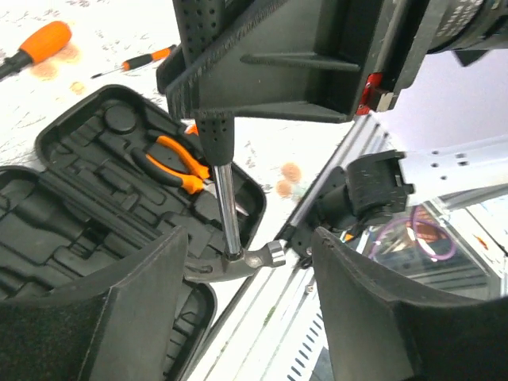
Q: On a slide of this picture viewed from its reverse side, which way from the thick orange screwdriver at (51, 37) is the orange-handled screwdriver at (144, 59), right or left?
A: Left
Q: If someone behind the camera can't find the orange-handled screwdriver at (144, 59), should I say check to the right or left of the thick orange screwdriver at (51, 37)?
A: Right
